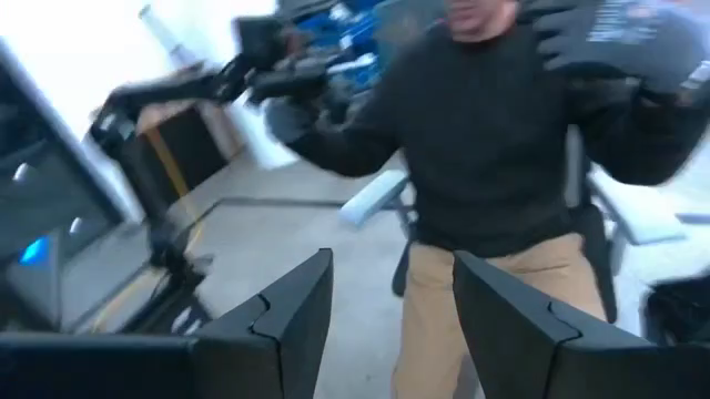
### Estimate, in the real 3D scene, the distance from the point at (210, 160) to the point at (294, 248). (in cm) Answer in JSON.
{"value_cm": 173}

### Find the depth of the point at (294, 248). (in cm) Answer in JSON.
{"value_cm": 232}

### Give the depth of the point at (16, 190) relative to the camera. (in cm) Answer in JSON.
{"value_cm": 271}

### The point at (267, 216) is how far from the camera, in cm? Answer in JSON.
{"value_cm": 277}

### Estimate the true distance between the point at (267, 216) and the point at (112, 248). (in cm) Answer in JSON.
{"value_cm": 134}

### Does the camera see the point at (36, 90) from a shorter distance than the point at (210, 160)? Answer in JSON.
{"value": true}

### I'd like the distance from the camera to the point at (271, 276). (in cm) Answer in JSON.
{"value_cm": 215}

